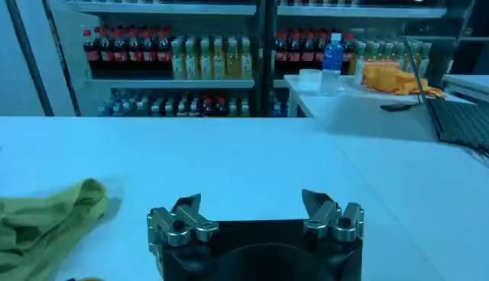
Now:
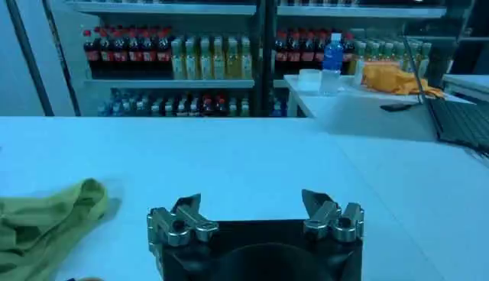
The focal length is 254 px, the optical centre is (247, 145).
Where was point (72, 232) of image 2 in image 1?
on the gripper
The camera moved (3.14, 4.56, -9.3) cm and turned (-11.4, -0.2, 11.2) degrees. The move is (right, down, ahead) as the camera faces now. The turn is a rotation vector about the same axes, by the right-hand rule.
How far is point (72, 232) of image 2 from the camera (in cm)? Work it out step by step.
Same point in image 1: it moves with the camera, so can't triangulate
Depth by eye ≈ 29.9 cm
